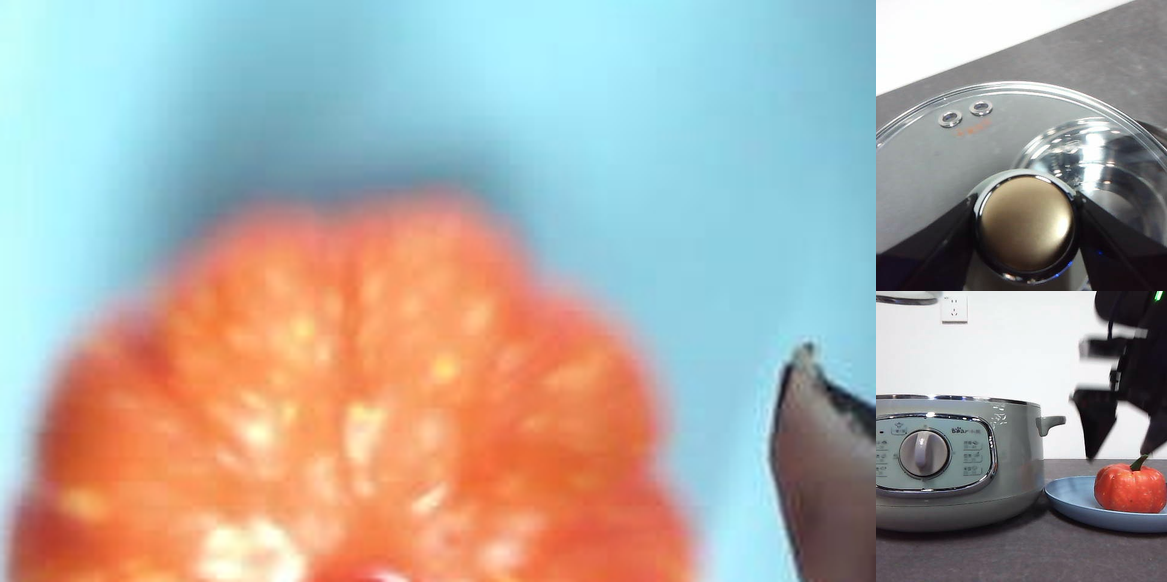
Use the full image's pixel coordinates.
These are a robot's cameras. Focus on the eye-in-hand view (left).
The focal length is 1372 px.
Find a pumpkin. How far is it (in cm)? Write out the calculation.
Position in the image: (361, 552)
Endpoints: (13, 534), (691, 534)
Size in pixels = 691 − 13 = 678 px
True size ≈ 7.0 cm
Depth = focal length × true size / size in pixels = 1372 × 7.0 / 678 = 14.2 cm
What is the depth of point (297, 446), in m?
0.14
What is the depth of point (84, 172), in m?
0.19
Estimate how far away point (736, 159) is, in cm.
19.6
